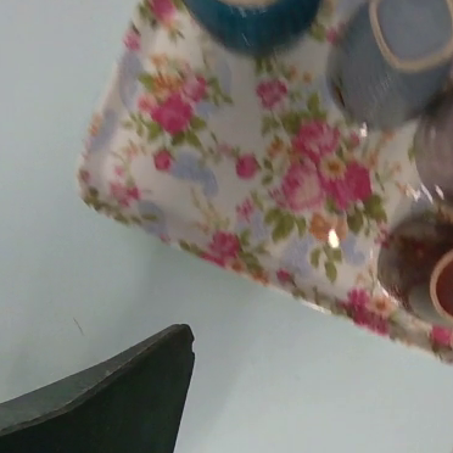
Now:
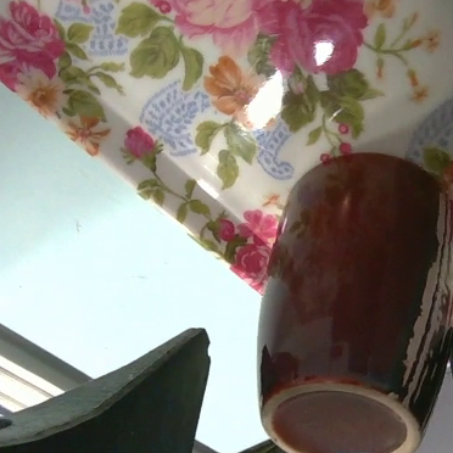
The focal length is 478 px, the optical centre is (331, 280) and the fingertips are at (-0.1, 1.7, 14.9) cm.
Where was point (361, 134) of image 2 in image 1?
[388, 221]
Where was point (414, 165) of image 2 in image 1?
[419, 223]
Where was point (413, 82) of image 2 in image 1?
[399, 186]
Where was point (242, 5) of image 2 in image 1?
[316, 188]
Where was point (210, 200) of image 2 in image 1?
[326, 293]
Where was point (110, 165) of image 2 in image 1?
[275, 286]
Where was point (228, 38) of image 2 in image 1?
[314, 205]
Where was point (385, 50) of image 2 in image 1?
[381, 180]
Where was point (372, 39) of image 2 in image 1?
[374, 178]
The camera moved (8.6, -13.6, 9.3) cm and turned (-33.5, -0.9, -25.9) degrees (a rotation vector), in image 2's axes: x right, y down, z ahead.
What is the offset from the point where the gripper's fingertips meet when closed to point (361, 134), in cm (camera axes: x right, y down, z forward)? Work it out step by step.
Match in image 1: (388, 221)
Lens distortion: small
Corrected for the turn = (388, 221) rotated by (33.5, 0.9, 25.9) degrees = (513, -68)
Disparity in y = -68 - 134 = -202 px
Pixels from centre = -68 - 280 = -348 px
Depth = (focal length * move down - pixels from centre * move ahead) / disparity = (478 * (-13.6) - (-348) * 9.3) / (-202) = (-6500.8 - (-3236.4)) / (-202) = -3264.4 / (-202) = 16.2 cm
Right of the camera = (x - centre x) * depth / focal length = (361 - 331) * 16.2 / 478 = 1.0 cm
Down from the camera = (y - centre y) * depth / focal length = (134 - 280) * 16.2 / 478 = -4.9 cm
From the fingertips = (right, down, depth) - fingertips = (1.0, -4.9, 16.2) - (-0.1, 1.7, 14.9) = (1.1, -6.6, 1.3) cm
Would the fingertips close on that exact spot? no
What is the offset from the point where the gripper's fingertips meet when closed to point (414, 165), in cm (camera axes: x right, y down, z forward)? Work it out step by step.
Match in image 1: (419, 223)
Lens distortion: small
Corrected for the turn = (419, 223) rotated by (33.5, 0.9, 25.9) degrees = (545, -46)
Disparity in y = -46 - 165 = -211 px
Pixels from centre = -46 - 280 = -326 px
Depth = (focal length * move down - pixels from centre * move ahead) / disparity = (478 * (-13.6) - (-326) * 9.3) / (-211) = (-6500.8 - (-3031.8)) / (-211) = -3469 / (-211) = 16.4 cm
Right of the camera = (x - centre x) * depth / focal length = (414 - 331) * 16.4 / 478 = 2.8 cm
Down from the camera = (y - centre y) * depth / focal length = (165 - 280) * 16.4 / 478 = -3.9 cm
From the fingertips = (right, down, depth) - fingertips = (2.8, -3.9, 16.4) - (-0.1, 1.7, 14.9) = (2.9, -5.6, 1.5) cm
Would the fingertips close on that exact spot? no
